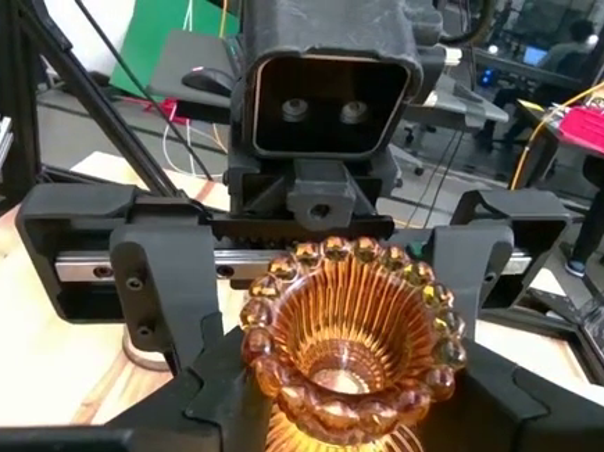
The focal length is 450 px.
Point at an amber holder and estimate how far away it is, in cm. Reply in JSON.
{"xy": [353, 323], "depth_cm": 8.7}
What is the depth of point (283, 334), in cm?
7.8
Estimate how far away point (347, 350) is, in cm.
8.8
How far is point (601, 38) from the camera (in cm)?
316.4
